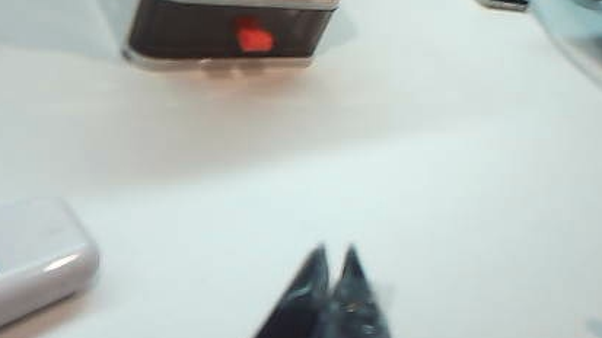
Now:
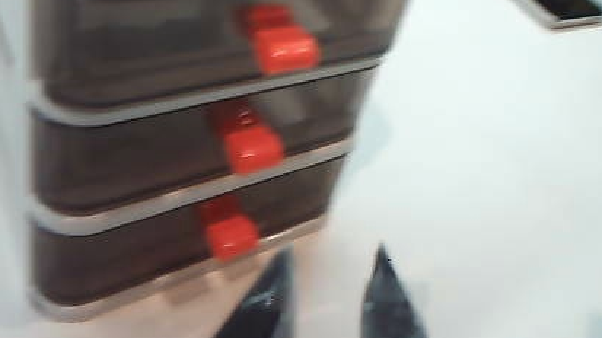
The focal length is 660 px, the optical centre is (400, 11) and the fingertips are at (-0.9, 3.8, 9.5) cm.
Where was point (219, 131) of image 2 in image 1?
out of view
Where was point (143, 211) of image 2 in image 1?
[212, 0]
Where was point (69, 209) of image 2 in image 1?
out of view
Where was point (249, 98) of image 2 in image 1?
out of view
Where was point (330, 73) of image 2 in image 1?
out of view
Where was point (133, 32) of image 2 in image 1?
out of view
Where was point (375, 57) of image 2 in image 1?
out of view
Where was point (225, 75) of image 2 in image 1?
out of view
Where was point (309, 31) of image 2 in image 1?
out of view
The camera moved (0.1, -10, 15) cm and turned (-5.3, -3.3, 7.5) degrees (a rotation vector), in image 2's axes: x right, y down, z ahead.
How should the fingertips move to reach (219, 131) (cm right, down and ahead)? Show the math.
Match in image 1: out of view, so can't triangulate
Depth ≈ 23.8 cm
Right of the camera = (x - centre x) · depth / focal length = (219 - 400) · 23.8 / 660 = -6.5 cm
Down from the camera = (y - centre y) · depth / focal length = (131 - 11) · 23.8 / 660 = 4.3 cm
Offset = (right, down, depth) - fingertips = (-6.5, 4.3, 23.8) - (-0.9, 3.8, 9.5) = (-5.6, 0.5, 14.3) cm
Would closing now pinch that exact spot? no
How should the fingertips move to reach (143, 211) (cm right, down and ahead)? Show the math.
Match in image 1: (212, 0)
Lens distortion: small
With the camera's turn undone = (212, 0) rotated by (5.3, 3.3, -7.5) degrees = (248, -39)
Shift in y = -39 - 211 = -250 px
Pixels from centre = -39 - 11 = -50 px
Depth = (focal length · move down - pixels from centre · move ahead) / shift = (660 · (-10) - (-50) · 15) / (-250) = (-6600 - (-750)) / (-250) = -5850 / (-250) = 23.4 cm
Right of the camera = (x - centre x) · depth / focal length = (143 - 400) · 23.4 / 660 = -9.1 cm
Down from the camera = (y - centre y) · depth / focal length = (211 - 11) · 23.4 / 660 = 7.1 cm
Offset = (right, down, depth) - fingertips = (-9.1, 7.1, 23.4) - (-0.9, 3.8, 9.5) = (-8.2, 3.3, 13.9) cm
Would closing now pinch that exact spot? no
